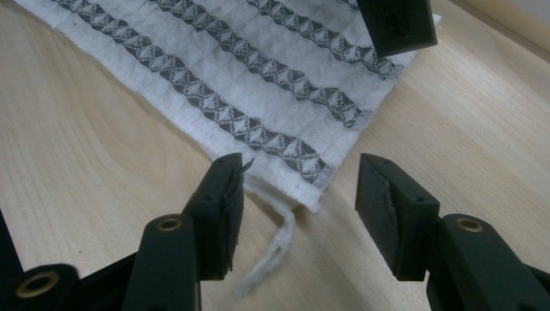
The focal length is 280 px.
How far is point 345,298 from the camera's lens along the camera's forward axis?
0.348 ft

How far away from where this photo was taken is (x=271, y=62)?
0.470ft

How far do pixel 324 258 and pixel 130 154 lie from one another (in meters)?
0.097

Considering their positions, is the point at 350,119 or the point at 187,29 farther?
the point at 187,29

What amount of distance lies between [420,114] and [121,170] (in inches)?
5.67

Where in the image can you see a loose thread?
(275, 249)

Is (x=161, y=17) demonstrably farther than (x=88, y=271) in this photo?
Yes

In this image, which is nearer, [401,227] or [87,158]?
[401,227]

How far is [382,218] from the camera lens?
81 mm

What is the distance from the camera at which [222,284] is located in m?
0.108

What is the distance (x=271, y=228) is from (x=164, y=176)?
0.174 ft

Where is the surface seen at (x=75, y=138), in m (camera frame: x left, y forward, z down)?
(0.093, 0.132, -0.009)

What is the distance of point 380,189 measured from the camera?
0.268ft

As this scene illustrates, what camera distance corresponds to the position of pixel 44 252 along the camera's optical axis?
112 mm

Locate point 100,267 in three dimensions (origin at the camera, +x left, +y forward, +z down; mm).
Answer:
(68, 110, 44)

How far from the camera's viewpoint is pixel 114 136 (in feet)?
0.434

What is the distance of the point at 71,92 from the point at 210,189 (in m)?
0.118

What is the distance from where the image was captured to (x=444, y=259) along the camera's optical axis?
0.208 ft
